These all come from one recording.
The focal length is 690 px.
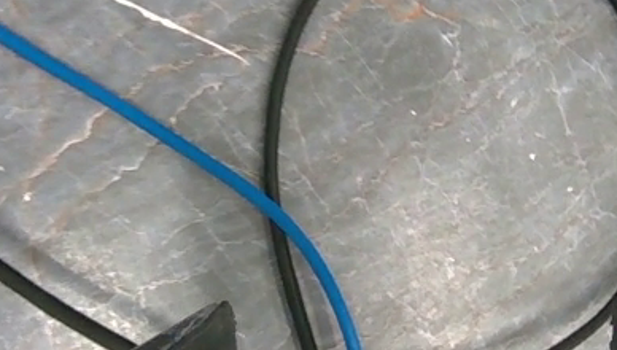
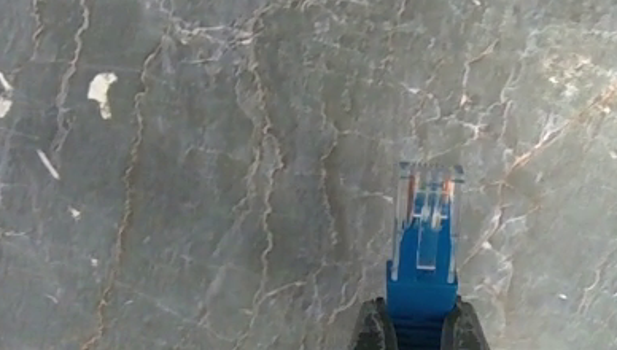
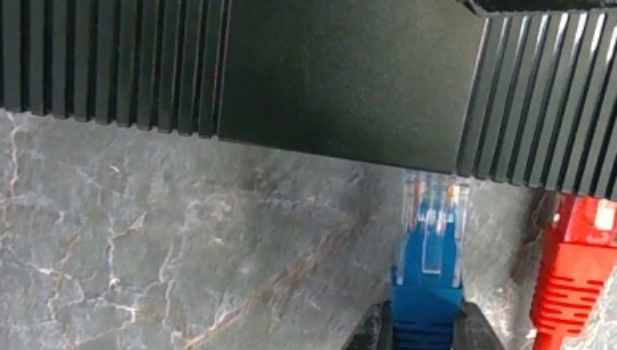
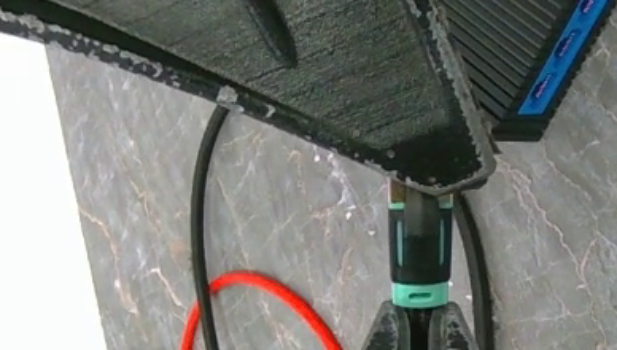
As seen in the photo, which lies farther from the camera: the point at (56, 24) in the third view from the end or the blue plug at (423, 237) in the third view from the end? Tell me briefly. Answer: The point at (56, 24) in the third view from the end is further away.
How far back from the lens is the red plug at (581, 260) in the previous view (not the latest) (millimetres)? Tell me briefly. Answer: The depth is 128mm.
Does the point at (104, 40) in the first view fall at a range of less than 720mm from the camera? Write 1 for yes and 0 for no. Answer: 1
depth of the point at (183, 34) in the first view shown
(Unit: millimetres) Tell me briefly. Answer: Close to 304mm.
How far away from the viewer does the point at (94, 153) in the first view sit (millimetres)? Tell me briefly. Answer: 299mm or so.
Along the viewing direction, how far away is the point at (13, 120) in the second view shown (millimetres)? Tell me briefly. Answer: Roughly 181mm.
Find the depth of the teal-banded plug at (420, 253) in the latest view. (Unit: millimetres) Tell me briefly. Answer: The camera is 126mm from the teal-banded plug at (420, 253) in the latest view.
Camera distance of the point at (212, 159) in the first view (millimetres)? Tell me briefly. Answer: Around 295mm.
